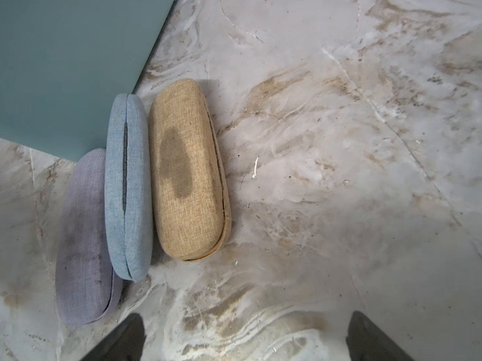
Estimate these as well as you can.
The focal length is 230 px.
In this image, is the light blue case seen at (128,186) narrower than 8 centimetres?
yes
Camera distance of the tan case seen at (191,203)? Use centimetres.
17.2 centimetres
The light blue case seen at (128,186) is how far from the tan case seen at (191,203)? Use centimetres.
5.0 centimetres
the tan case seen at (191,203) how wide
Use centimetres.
6.1 centimetres
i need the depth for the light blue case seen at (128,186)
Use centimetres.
17.4 centimetres
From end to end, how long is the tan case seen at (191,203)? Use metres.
0.154 metres
